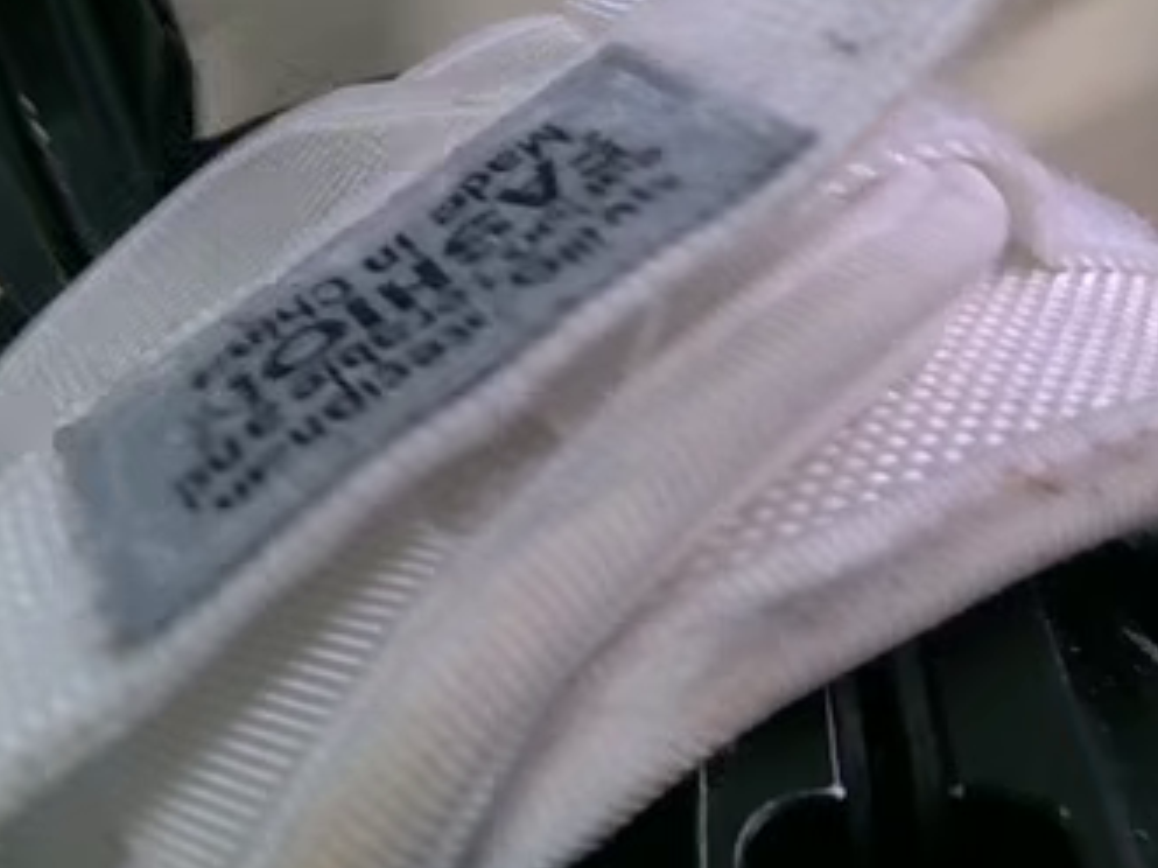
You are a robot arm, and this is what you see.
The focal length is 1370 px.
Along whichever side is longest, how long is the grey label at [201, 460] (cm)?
3.6 centimeters.
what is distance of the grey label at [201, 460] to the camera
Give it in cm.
6.2 centimeters.
